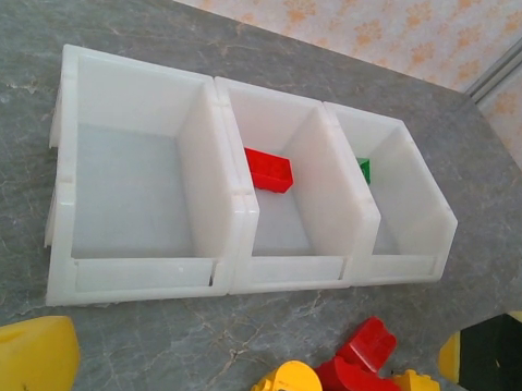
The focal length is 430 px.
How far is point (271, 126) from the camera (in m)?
0.43
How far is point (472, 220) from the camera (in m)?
0.60
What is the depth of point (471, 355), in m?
0.28
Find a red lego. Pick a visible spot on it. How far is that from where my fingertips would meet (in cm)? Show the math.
Where the fingertips would meet: at (283, 336), depth ~ 9.4 cm
Red lego: at (372, 344), depth ~ 36.4 cm
Forward = object depth - fingertip depth = 36.4 - 9.4 = 27.0 cm
Right of the fingertips ~ 7.9 cm
Down from the fingertips ~ 10.8 cm
Total distance = sqrt(forward**2 + right**2 + down**2) = sqrt(27.0**2 + 7.9**2 + 10.8**2) = 30.1 cm
